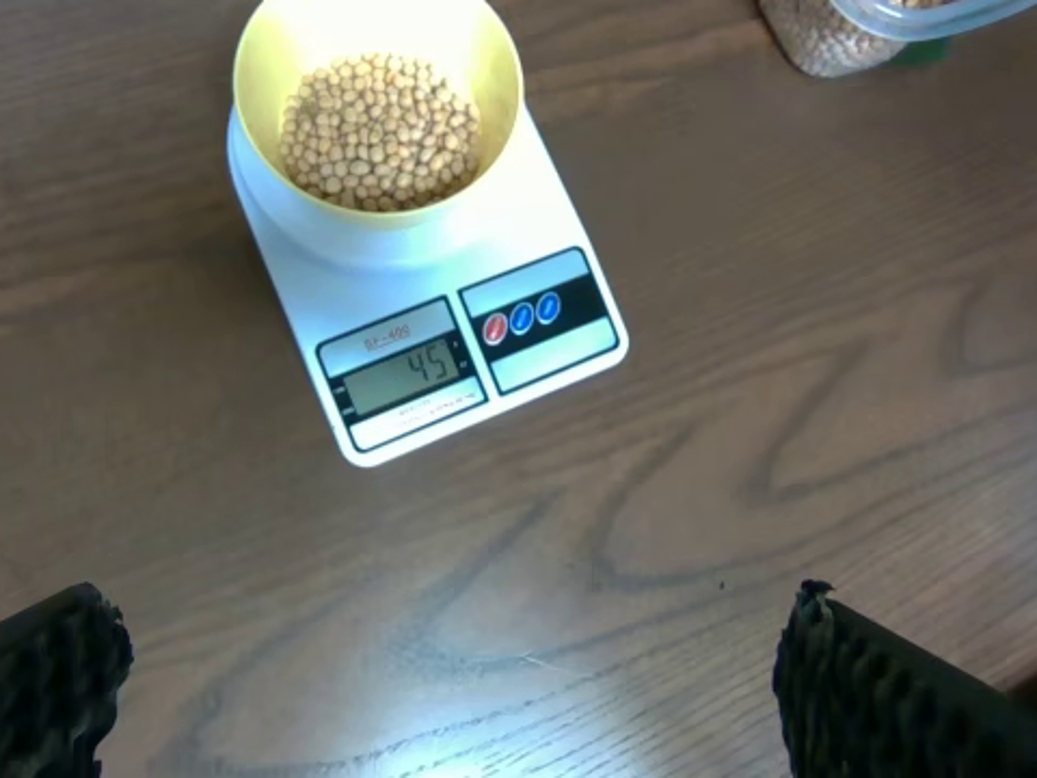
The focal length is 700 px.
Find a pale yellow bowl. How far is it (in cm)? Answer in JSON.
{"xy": [433, 35], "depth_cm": 32.2}
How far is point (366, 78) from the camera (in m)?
0.325
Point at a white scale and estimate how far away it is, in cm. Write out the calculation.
Position in the image: (450, 312)
Endpoints: (281, 297), (559, 186)
Size in pixels = √((559 - 281)² + (297 - 186)²) = 299 px
Real size ≈ 14.8 cm
Depth = focal length × real size / size in pixels = 700 × 14.8 / 299 = 34.6 cm
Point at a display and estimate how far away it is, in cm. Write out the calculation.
Position in the image: (422, 368)
Endpoints: (351, 396), (452, 356)
Size in pixels = √((452 - 351)² + (396 - 356)²) = 109 px
Real size ≈ 5.1 cm
Depth = focal length × real size / size in pixels = 700 × 5.1 / 109 = 32.8 cm
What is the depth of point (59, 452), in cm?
32.4
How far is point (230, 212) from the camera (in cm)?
35.5
